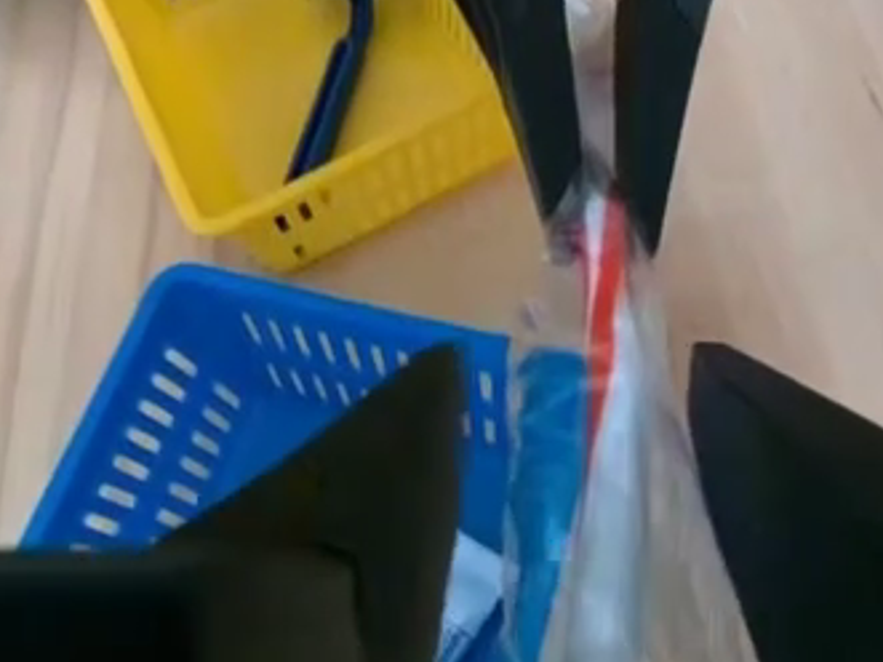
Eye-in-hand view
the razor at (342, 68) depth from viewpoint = 29.9cm
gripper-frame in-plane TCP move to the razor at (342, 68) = Left by 6.6cm, up by 0.8cm
